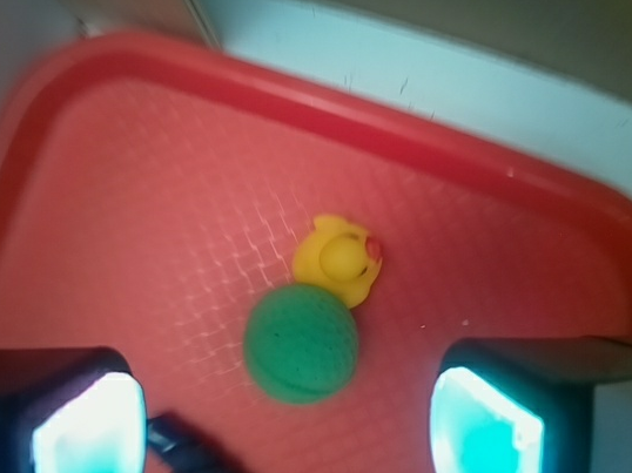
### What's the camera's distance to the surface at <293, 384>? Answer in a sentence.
The depth of the surface at <293, 384> is 12.4 centimeters.

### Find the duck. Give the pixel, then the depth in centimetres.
<336, 258>, 13.5 centimeters

